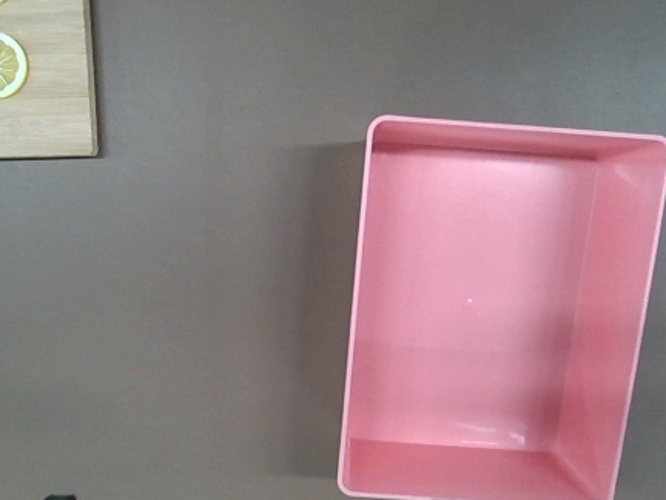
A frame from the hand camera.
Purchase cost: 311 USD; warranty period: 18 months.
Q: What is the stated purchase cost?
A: The stated purchase cost is 311 USD.
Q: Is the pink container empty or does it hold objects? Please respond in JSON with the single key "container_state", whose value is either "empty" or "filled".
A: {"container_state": "empty"}
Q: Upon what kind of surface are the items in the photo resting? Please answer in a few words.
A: A plain, dark grey surface.
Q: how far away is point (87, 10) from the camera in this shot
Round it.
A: 55 centimetres
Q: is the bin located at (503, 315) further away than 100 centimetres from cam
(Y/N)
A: N
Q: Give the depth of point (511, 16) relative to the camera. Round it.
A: 57 centimetres
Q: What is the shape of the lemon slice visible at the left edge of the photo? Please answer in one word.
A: Round
